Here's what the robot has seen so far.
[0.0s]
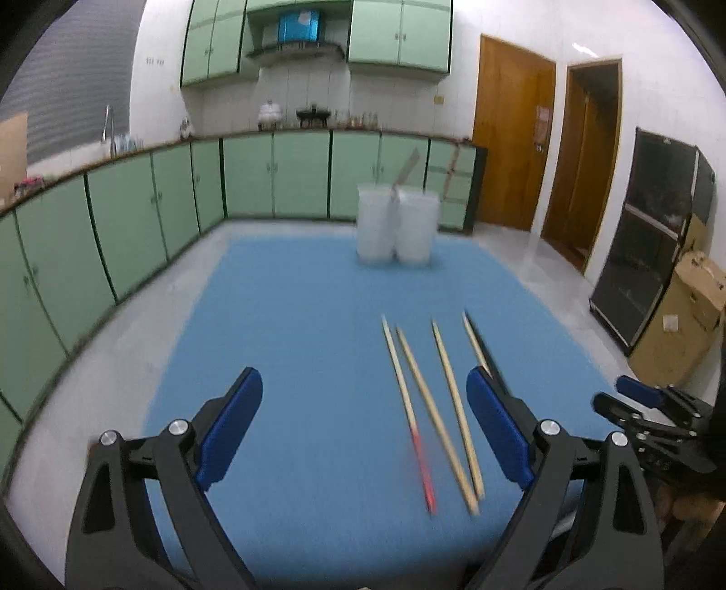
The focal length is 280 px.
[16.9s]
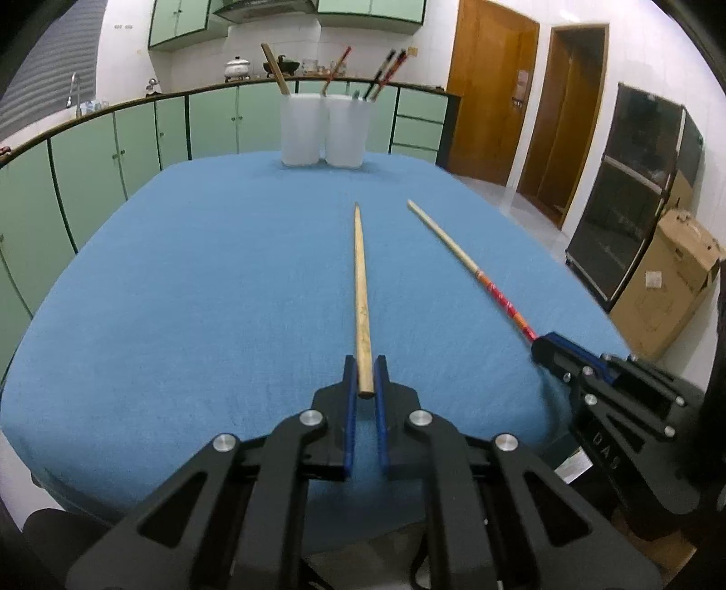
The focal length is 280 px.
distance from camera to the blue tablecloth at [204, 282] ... 0.2m.
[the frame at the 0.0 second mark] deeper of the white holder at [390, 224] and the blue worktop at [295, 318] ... The white holder.
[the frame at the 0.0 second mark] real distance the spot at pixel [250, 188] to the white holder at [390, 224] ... 2.0m.
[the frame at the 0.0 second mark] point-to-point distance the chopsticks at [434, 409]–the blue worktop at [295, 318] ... 0.2m.
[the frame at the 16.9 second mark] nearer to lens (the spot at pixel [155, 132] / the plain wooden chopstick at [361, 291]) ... The plain wooden chopstick at [361, 291].
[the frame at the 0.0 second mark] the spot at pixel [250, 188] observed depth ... 2.0m.
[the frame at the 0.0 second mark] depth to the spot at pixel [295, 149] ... 1.9m.
